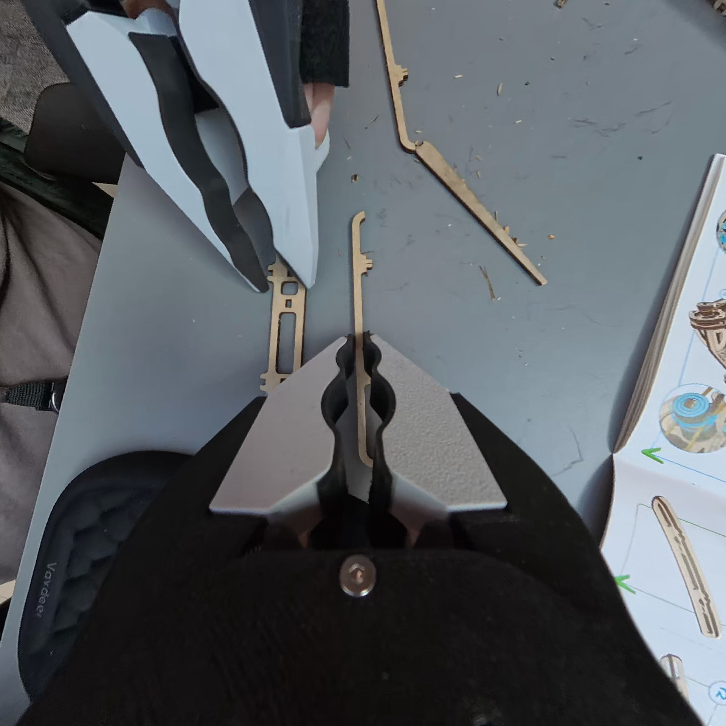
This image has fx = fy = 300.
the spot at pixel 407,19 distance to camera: 16.7 centimeters.
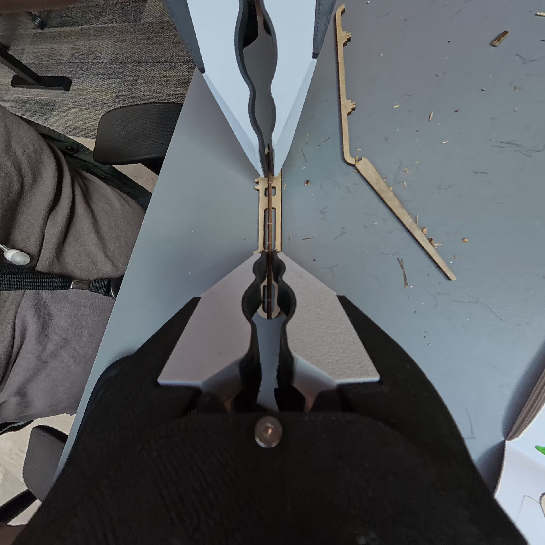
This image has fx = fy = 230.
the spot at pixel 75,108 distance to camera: 138.9 centimeters.
